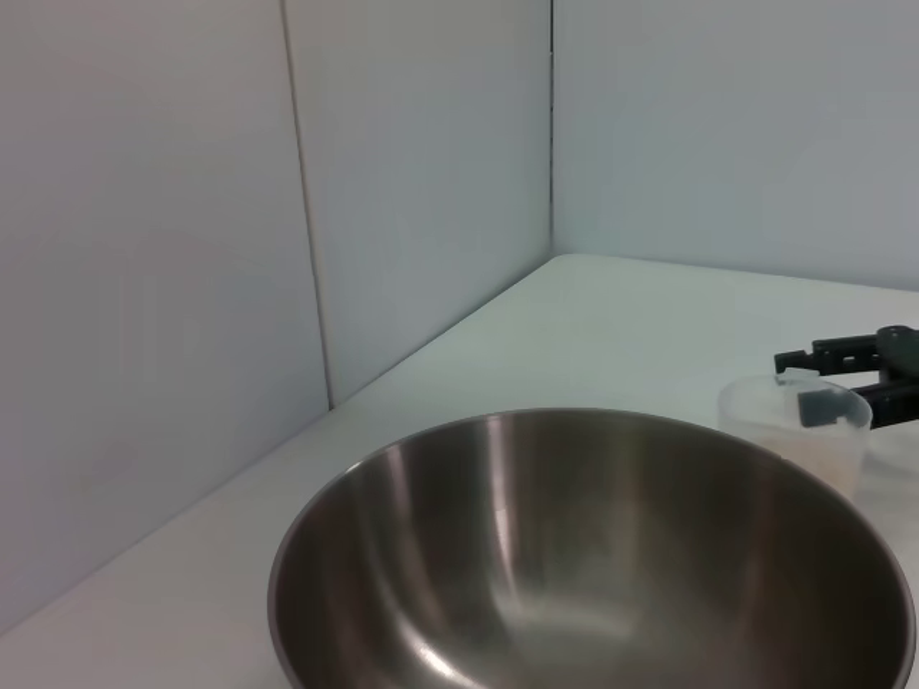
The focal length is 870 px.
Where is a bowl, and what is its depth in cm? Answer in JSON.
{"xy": [572, 549], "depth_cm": 42.3}
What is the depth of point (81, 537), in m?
0.456
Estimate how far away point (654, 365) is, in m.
0.662
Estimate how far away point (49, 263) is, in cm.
41.0
